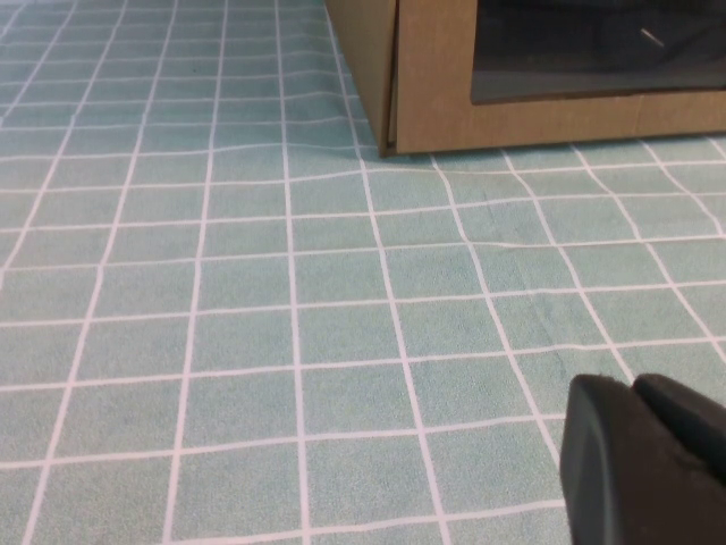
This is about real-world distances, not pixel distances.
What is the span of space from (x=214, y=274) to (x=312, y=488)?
0.142 meters

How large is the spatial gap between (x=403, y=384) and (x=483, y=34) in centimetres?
22.4

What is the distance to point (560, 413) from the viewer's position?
0.286m

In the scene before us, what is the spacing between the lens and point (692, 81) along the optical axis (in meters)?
0.443

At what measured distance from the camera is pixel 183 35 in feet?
2.069

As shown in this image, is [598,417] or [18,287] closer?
[598,417]

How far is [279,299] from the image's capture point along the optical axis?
13.49 inches

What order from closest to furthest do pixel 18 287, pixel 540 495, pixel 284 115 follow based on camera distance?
pixel 540 495 < pixel 18 287 < pixel 284 115

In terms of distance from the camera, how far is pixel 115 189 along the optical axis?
42.4cm

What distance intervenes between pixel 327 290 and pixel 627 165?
22.4cm

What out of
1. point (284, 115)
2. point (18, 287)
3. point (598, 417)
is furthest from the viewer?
point (284, 115)

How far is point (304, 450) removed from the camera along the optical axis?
27.2 cm

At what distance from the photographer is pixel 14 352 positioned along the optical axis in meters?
0.314

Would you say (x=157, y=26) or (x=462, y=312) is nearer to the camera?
(x=462, y=312)

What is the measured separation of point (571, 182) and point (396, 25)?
0.142 m

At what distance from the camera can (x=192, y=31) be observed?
0.639 meters

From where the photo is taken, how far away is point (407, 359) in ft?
1.016

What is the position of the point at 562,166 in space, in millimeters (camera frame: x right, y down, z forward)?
(126, -73, 444)

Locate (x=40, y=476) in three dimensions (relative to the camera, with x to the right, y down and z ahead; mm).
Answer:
(-123, 74, 263)

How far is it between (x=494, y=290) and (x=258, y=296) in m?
0.119

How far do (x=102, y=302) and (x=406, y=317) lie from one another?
5.89 inches

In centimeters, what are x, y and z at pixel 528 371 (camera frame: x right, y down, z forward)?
(7.1, 4.1, 30.4)

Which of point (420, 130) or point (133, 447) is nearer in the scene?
point (133, 447)
